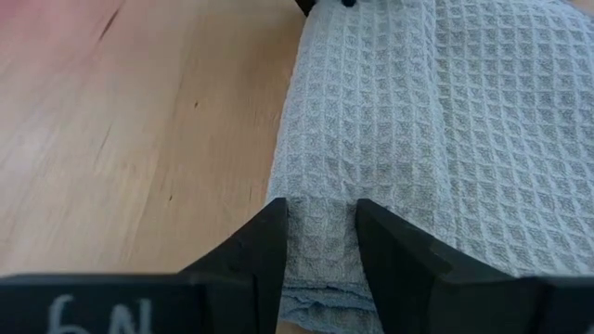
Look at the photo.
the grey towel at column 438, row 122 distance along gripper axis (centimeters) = 3.3
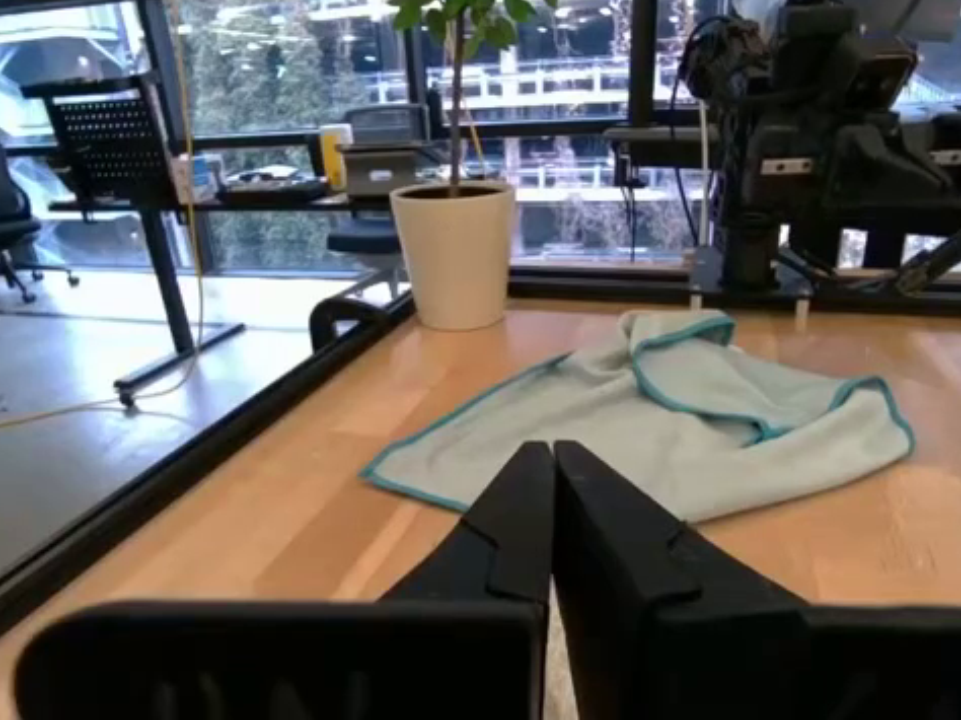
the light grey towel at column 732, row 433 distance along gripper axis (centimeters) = 31.6
